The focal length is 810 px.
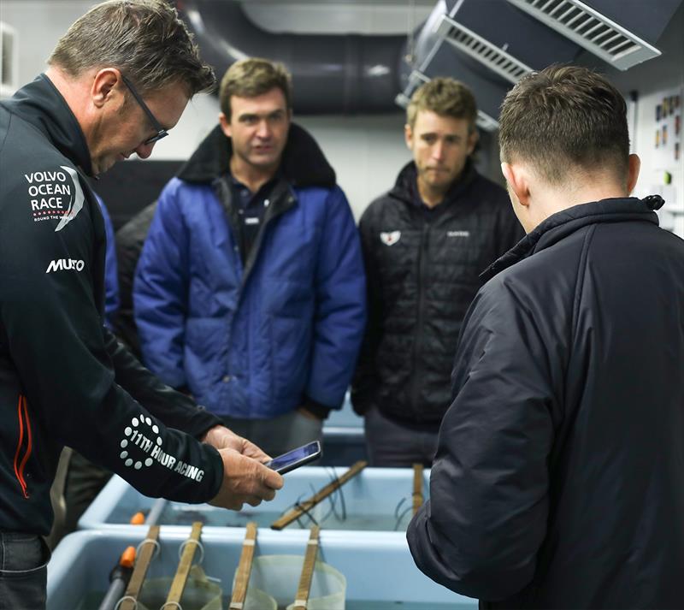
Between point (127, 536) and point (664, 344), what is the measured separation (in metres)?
1.36

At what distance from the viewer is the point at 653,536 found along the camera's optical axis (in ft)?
3.58

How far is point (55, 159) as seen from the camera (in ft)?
4.16

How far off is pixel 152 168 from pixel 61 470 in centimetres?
276

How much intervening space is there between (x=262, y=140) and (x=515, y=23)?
889 mm

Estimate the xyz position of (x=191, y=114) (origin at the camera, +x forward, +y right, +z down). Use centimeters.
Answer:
(502, -94, -119)

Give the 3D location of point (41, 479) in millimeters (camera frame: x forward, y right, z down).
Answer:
(1330, -495, 287)

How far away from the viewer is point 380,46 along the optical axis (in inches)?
179

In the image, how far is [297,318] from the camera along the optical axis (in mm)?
2656

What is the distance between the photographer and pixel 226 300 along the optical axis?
8.58 feet

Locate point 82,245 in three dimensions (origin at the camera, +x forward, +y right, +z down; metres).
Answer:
(1.29, -0.42, -0.09)

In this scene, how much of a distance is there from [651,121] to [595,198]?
4.19 feet

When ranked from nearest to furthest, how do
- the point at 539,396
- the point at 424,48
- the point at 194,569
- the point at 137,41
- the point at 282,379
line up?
the point at 539,396
the point at 137,41
the point at 194,569
the point at 282,379
the point at 424,48

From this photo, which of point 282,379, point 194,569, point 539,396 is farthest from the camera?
point 282,379

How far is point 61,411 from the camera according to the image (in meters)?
1.30

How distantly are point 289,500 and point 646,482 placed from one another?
143cm

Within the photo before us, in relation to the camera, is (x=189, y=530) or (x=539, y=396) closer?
(x=539, y=396)

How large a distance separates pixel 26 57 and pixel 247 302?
322cm

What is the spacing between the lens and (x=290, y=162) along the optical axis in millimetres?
2752

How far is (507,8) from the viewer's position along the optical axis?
84.1 inches

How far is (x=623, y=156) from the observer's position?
3.92 ft

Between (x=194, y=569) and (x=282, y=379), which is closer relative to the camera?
(x=194, y=569)

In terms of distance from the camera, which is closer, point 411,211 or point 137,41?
point 137,41
